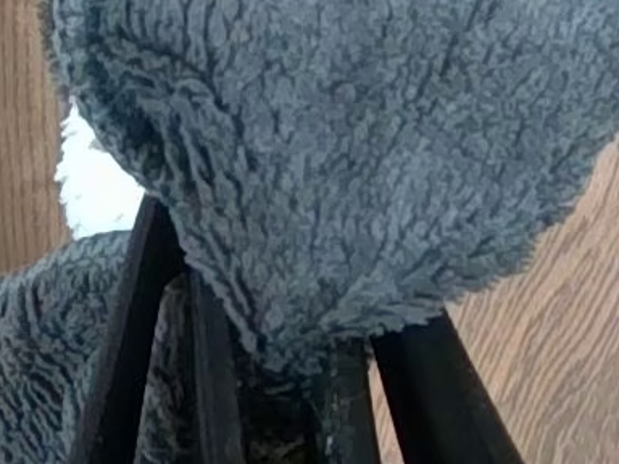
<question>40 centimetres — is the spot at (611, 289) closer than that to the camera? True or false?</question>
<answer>False</answer>
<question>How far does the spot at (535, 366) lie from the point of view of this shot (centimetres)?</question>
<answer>53.2 centimetres</answer>
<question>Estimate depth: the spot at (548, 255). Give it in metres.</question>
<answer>0.506 metres</answer>
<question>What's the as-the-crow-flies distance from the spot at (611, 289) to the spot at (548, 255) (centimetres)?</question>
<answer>3.8 centimetres</answer>
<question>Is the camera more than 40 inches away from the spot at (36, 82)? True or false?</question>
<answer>False</answer>
